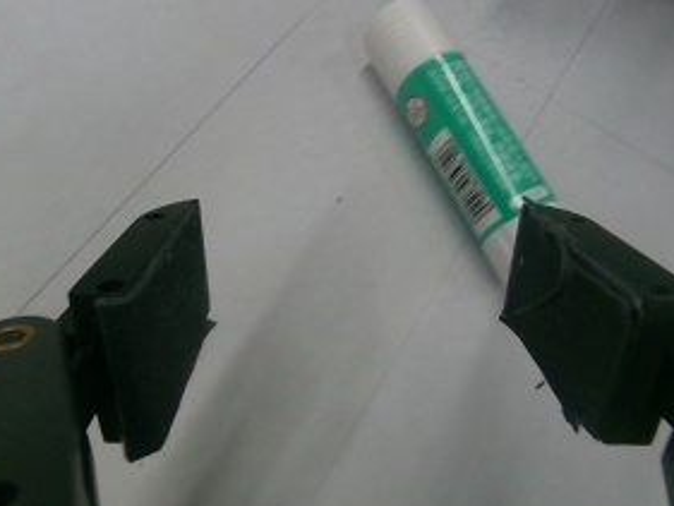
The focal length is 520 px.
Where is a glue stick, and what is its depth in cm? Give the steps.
Position in the image: (456, 125)
Endpoints: (424, 155), (498, 111)
Size in pixels = √((498 - 424)² + (155 - 111)²) = 86 px
Real size ≈ 2.5 cm
Depth = focal length · real size / size in pixels = 520 · 2.5 / 86 = 15.1 cm
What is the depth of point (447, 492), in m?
0.138
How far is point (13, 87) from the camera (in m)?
0.164
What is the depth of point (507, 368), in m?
0.153
